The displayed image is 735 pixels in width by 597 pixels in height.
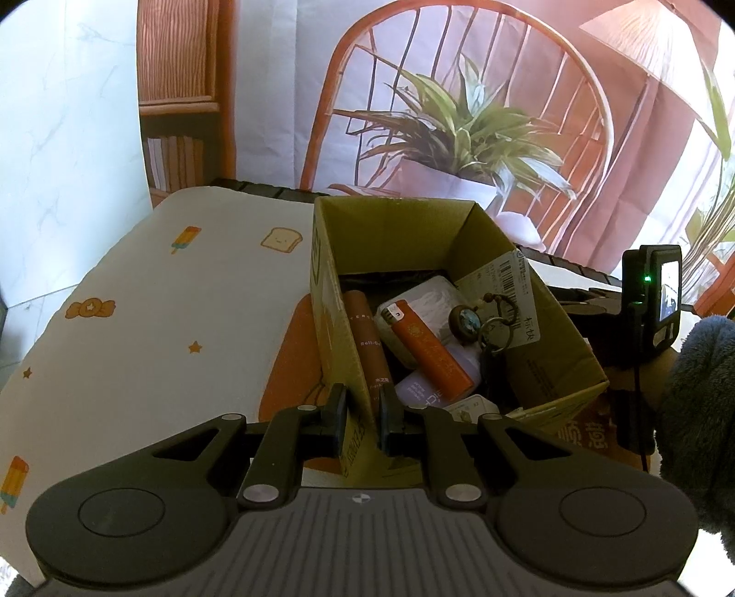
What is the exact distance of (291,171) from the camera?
477 millimetres

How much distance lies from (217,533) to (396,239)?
0.931 feet

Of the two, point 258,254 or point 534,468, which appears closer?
point 534,468

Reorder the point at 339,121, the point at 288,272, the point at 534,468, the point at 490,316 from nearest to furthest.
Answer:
the point at 534,468 < the point at 490,316 < the point at 288,272 < the point at 339,121

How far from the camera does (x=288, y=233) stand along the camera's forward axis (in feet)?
1.273

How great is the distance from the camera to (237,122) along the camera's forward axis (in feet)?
1.379

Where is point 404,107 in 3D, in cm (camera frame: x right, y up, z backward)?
(5.5, 25.9, -38.0)

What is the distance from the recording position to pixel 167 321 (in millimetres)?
274

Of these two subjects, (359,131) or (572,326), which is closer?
(572,326)

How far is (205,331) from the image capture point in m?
0.274

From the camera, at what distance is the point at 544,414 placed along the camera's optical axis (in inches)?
6.24

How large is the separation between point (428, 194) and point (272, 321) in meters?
0.296

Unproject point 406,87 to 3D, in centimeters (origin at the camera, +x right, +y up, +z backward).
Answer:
(5.6, 27.9, -36.1)

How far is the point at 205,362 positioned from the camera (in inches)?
9.97

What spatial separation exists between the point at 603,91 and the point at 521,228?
249 mm

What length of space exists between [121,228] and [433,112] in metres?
0.993

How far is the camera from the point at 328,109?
40.0cm
